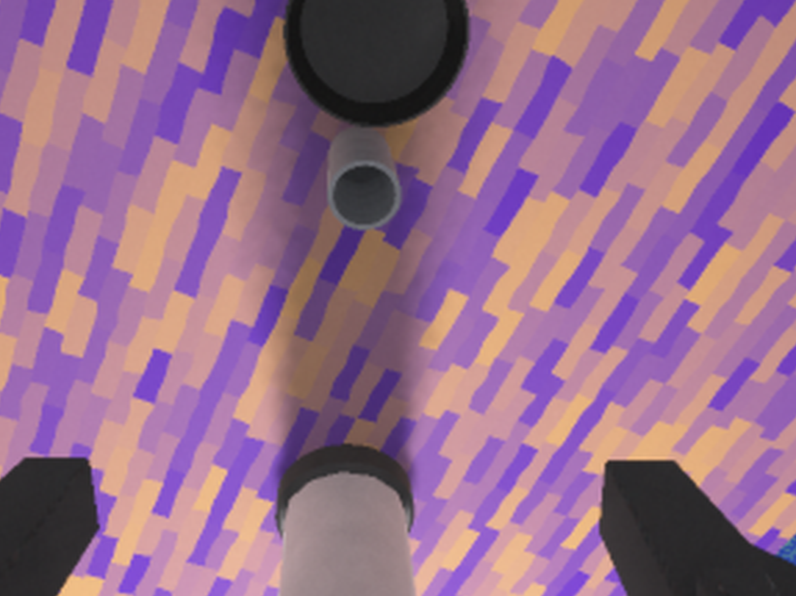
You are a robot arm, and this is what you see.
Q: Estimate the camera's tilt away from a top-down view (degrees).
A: 29
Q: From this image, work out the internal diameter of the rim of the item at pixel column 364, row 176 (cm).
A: 2.8
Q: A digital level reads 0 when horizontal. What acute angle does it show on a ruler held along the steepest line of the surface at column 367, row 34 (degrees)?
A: 0
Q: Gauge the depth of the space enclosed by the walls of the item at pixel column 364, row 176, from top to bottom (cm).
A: 5.6
